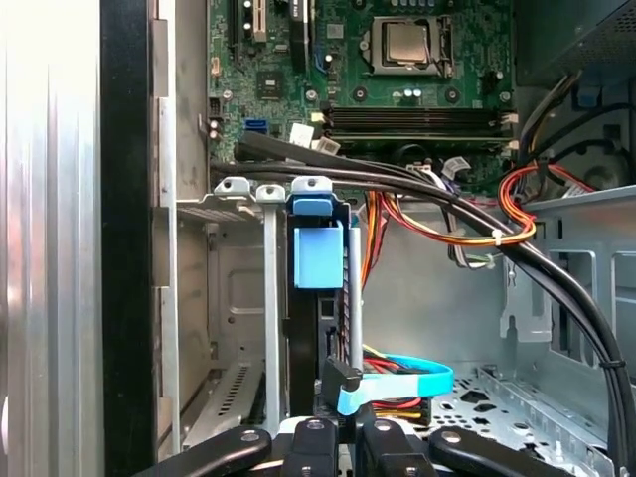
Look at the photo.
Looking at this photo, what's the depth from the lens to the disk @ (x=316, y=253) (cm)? 16.9
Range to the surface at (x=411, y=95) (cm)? 31.0
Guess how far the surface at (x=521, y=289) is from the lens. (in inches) 10.7
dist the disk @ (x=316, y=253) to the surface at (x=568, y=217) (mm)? 186
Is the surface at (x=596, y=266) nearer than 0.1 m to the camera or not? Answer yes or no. No
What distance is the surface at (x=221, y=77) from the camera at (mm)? 306
